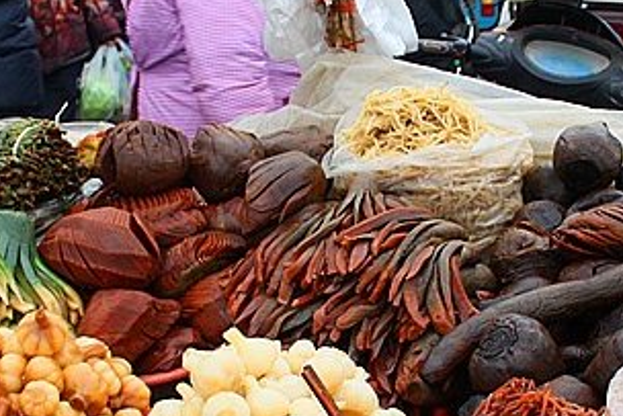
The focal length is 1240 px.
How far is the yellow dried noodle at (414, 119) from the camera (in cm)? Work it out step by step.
Opposite edges: (343, 139), (481, 116)
Physical span ≈ 37.2 cm
Span in pixels = √((481 − 343)² + (139 − 116)²) = 140 px
Depth = focal length × physical span / span in pixels = 1240 × 37.2 / 140 = 329.5 cm
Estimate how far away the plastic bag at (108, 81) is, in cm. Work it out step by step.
Opposite edges: (105, 43), (105, 121)
Physical span ≈ 37.9 cm
Span in pixels = 121 − 43 = 78 px
Depth = focal length × physical span / span in pixels = 1240 × 37.9 / 78 = 602.5 cm
